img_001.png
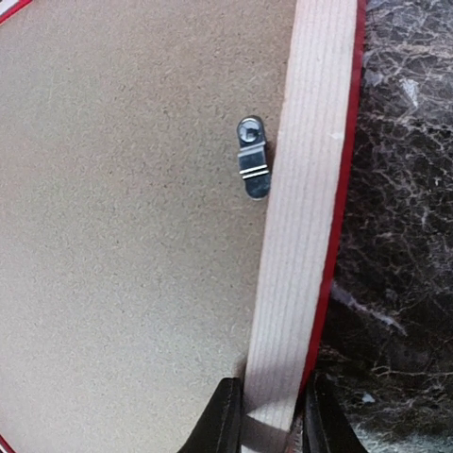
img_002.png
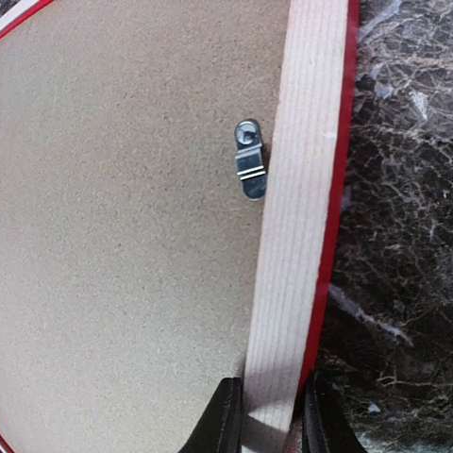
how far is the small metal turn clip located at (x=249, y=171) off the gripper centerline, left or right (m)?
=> left by 0.007 meters
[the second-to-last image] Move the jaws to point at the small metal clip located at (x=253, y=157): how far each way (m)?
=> left by 0.005 meters / up by 0.067 meters
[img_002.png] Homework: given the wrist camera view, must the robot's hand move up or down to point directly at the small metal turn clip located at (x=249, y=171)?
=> up
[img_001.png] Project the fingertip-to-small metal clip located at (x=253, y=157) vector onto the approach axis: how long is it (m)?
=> ~0.024 meters
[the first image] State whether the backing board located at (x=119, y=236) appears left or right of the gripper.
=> left
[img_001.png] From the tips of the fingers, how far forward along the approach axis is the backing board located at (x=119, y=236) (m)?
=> ~0.034 meters
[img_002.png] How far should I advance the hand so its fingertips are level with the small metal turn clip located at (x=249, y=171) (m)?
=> ~0.031 meters
